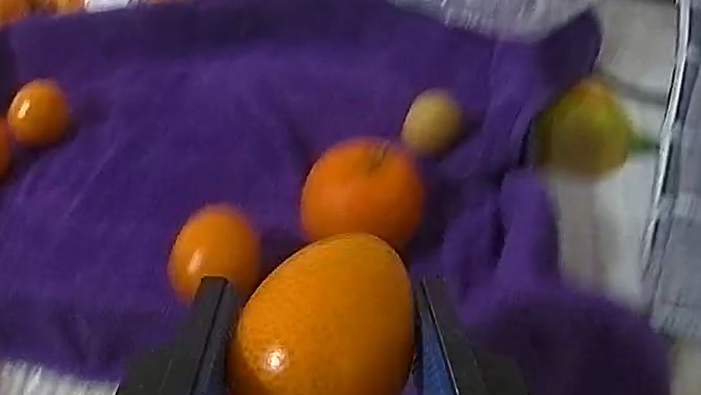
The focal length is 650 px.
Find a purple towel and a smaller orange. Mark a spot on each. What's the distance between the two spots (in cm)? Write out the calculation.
Purple towel: at (196, 101), depth ≈ 33.5 cm
Smaller orange: at (219, 243), depth ≈ 21.4 cm
Offset in the image plane ≈ 6.2 cm
Depth offset = 33.5 - 21.4 = 12.1 cm
Distance = √(offset in the image plane² + depth offset²) = √(6.2² + 12.1²) = 13.6 cm
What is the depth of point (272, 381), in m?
0.097
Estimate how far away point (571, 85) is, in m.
0.287
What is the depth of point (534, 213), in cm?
19.1
